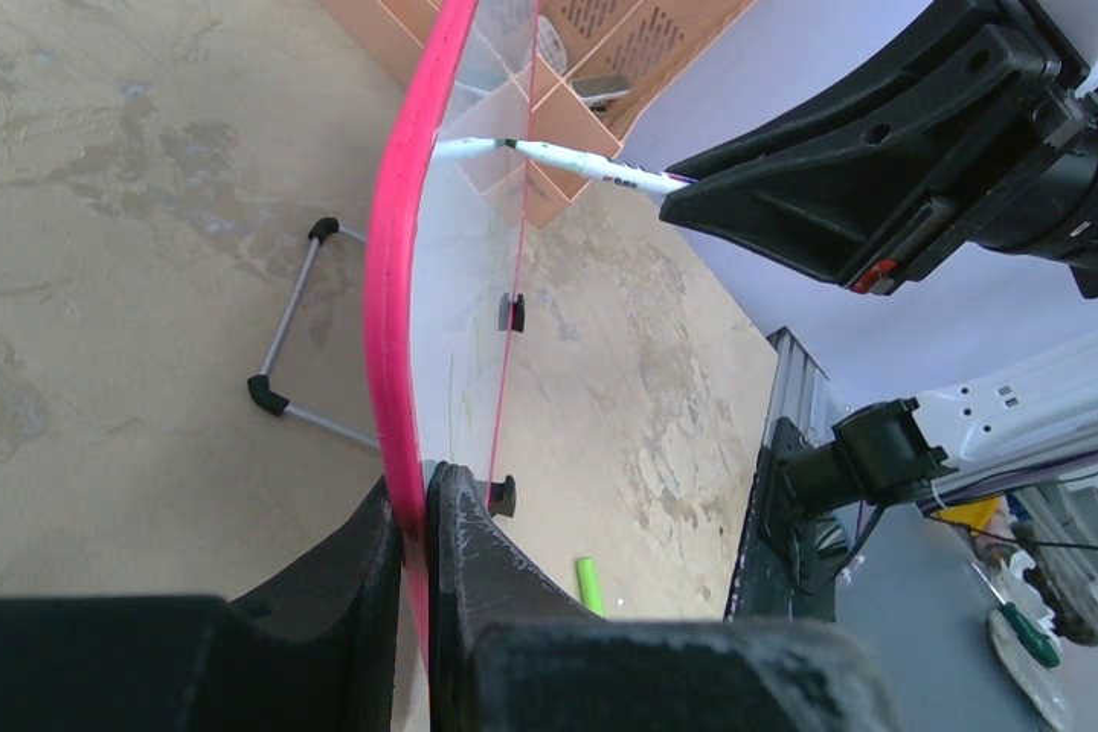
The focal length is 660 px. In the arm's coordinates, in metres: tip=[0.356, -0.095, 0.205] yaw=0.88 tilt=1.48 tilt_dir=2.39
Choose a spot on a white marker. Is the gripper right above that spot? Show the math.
White marker: pixel (654, 186)
Spot straight below the gripper: (186, 652)
Error right in the image: about 0.095 m
Error up in the image: about 0.158 m
Image right, in the arm's axes = (cos(yaw), sin(yaw)) = (cos(0.88), sin(0.88)) = (0.637, 0.771)
Image up, in the arm's axes = (-sin(yaw), cos(yaw)) = (-0.771, 0.637)
Move = error right * image right + error up * image up = 0.095 * (0.637, 0.771) + 0.158 * (-0.771, 0.637) = (-0.061, 0.174) m
New position = tip + move = (0.356, -0.095) + (-0.061, 0.174) = (0.295, 0.079) m
Distance to move = sqrt((-0.061)^2 + 0.174^2) = 0.184 m
Lined up (within 0.02 m)? 0.184 >= 0.02, so no
